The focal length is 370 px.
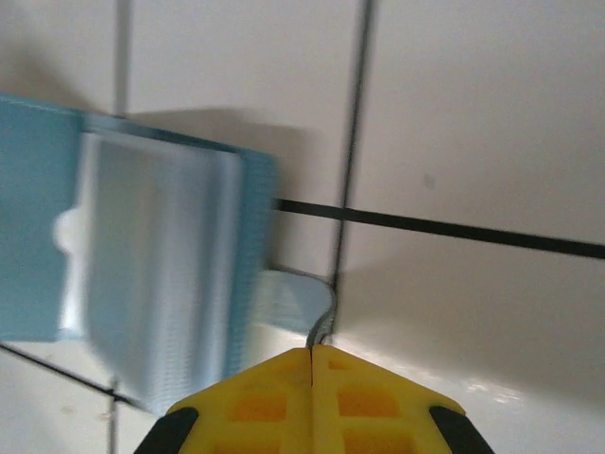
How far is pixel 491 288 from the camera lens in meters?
0.107

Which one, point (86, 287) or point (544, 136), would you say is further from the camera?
point (86, 287)

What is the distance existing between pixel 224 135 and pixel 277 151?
2.2 centimetres

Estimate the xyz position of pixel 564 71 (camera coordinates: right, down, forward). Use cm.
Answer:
(6.7, -4.1, 9.5)

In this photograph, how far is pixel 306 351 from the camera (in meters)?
0.087

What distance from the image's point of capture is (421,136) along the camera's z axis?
4.32 inches

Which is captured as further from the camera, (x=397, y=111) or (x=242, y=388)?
(x=397, y=111)

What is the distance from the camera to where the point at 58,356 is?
186 millimetres

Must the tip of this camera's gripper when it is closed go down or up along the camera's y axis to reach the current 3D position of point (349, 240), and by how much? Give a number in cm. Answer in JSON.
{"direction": "up", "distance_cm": 3.1}

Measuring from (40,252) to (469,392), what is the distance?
6.84 inches

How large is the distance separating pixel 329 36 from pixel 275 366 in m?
0.099

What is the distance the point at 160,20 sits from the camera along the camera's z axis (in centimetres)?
14.1

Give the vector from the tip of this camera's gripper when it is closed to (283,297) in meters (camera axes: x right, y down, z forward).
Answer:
(-0.008, -0.012, 0.031)

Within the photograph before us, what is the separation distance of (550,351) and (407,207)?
56 mm

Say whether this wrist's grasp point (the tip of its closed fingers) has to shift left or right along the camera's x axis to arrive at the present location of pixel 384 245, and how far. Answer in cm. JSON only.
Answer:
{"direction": "right", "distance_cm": 2.4}

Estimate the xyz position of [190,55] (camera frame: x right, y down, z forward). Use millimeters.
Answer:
(-41, -65, 137)

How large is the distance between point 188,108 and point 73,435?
0.174m

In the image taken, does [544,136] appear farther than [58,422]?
No

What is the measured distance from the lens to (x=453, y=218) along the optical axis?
10.9 centimetres

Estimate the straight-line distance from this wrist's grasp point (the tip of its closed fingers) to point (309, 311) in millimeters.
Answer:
31

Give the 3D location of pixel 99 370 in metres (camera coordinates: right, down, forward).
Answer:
(-0.096, 0.066, 0.175)

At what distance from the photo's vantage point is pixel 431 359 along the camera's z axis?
11.6 cm

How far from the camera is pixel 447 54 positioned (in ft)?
0.344

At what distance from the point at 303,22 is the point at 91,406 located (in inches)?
7.64

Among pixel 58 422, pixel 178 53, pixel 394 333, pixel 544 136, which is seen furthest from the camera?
pixel 58 422

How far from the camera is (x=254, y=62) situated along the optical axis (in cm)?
12.8

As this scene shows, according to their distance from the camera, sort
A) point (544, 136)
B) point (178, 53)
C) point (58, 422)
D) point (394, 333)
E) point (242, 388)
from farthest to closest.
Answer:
point (58, 422), point (178, 53), point (394, 333), point (544, 136), point (242, 388)
